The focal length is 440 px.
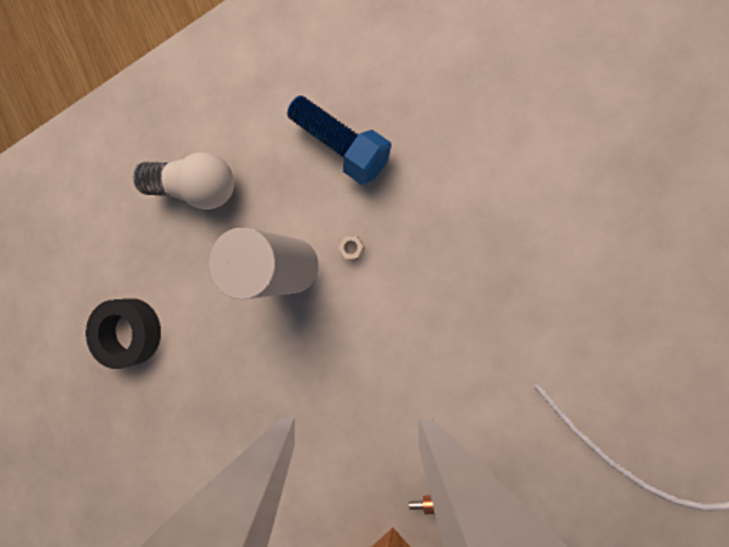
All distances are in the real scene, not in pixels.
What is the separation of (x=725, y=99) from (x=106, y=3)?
1825 mm

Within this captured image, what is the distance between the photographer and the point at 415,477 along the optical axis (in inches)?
12.54

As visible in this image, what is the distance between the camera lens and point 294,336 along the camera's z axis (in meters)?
0.338

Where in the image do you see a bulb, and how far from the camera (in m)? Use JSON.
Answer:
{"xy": [188, 180], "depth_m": 0.311}

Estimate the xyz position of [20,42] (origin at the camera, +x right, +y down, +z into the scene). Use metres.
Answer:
(-1.225, -0.824, 1.566)

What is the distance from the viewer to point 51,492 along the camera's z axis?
388 mm

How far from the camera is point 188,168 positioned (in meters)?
0.311

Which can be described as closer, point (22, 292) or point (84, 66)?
point (22, 292)

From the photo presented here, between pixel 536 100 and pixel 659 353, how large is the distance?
18.6 cm

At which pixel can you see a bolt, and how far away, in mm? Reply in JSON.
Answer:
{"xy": [336, 136], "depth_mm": 306}

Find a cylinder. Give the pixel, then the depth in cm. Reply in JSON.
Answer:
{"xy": [261, 264], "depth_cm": 25.7}

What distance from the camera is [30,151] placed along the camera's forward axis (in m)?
0.392

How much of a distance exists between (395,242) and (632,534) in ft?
0.817

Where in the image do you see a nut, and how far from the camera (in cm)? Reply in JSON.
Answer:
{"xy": [345, 248], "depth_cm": 32.5}

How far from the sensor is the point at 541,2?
0.982 ft

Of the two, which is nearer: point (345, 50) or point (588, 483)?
point (588, 483)

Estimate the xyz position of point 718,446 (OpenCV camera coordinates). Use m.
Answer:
(0.223, 0.109, 0.277)

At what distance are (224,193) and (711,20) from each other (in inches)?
13.41

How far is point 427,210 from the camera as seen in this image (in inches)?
12.45

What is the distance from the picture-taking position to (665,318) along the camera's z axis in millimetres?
283

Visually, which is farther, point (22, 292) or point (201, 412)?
point (22, 292)
